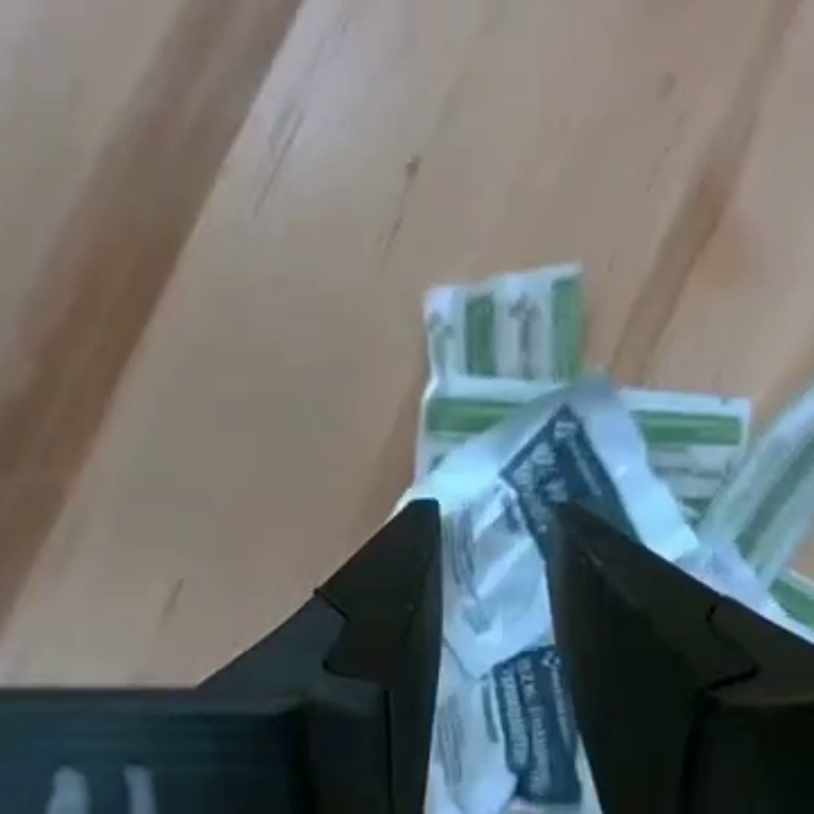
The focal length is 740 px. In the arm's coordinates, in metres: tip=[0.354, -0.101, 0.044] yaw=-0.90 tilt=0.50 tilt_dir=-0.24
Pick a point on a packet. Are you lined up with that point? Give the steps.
Packet: at (525, 509)
Spot straight below the gripper: (409, 500)
Error right in the picture ≈ 0.022 m
Error up in the picture ≈ -0.002 m
Picture right, in the arm's axes = (cos(yaw), sin(yaw)) = (cos(-0.90), sin(-0.90)) = (0.622, -0.783)
Picture up, in the arm's axes = (-sin(yaw), cos(yaw)) = (0.783, 0.622)
Move = error right × picture right + error up × picture up = 0.022 × (0.622, -0.783) + (-0.002) × (0.783, 0.622) = (0.012, -0.018) m
New position = tip + move = (0.354, -0.101) + (0.012, -0.018) = (0.366, -0.119) m
Distance to move = √(0.012² + (-0.018)²) = 0.022 m
Lined up (within 0.02 m)? 0.022 ≥ 0.02, so no
